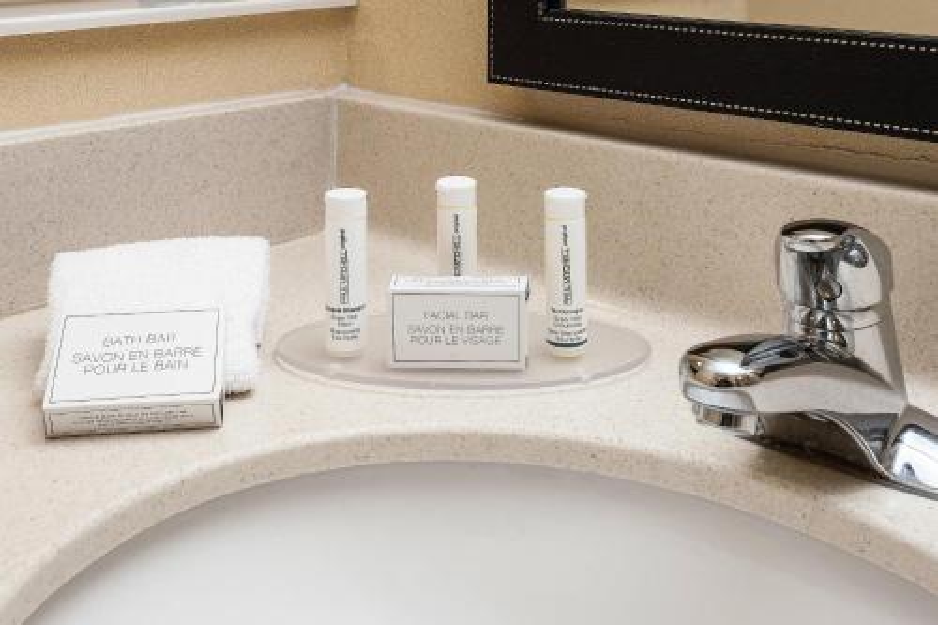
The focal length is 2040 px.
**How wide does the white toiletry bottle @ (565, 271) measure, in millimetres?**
approximately 23 mm

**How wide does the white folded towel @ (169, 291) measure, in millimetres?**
approximately 125 mm

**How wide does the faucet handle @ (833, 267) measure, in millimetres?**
approximately 55 mm

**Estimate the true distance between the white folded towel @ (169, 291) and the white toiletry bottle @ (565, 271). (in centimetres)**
approximately 22.2 cm

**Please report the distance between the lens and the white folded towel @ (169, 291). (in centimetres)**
approximately 114.2 cm

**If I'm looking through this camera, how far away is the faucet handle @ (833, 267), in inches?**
approximately 38.5 in

